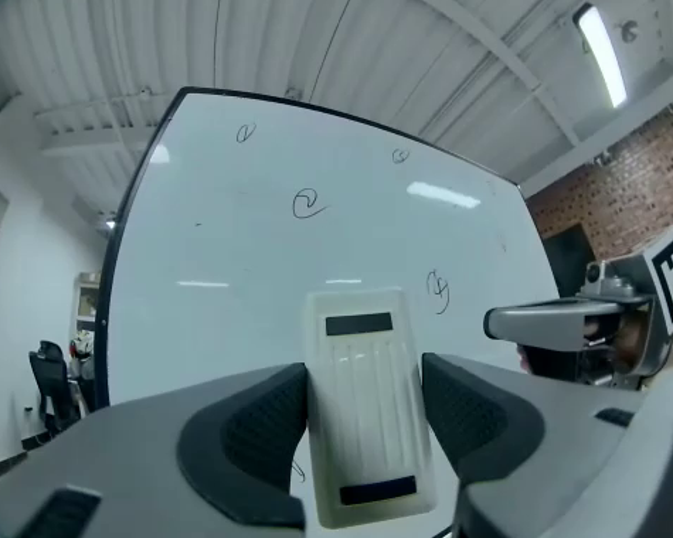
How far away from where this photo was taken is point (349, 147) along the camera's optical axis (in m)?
0.41

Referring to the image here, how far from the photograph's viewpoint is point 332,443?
0.07 meters

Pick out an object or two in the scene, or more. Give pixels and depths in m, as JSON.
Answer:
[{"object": "cream plastic rectangular eraser", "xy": [362, 415], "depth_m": 0.078}]

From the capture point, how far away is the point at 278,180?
325 mm

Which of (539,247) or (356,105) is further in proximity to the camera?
(356,105)

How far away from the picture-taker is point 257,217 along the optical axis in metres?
0.29

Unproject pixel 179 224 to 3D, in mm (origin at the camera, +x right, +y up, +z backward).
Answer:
(-210, 57, -253)

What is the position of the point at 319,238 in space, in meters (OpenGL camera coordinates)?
(-0.026, 0.045, -0.317)

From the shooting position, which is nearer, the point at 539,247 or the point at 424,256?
the point at 424,256

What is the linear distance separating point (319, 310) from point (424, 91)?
1974 mm

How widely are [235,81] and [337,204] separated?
1.63 m

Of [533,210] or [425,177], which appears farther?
[533,210]

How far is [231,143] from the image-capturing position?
0.32 m

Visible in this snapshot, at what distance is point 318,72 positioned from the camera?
3.846ft

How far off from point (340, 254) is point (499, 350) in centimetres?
38.8

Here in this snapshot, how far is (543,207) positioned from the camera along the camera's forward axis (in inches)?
73.59

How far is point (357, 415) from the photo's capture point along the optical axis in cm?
7.8

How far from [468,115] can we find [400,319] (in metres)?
2.29
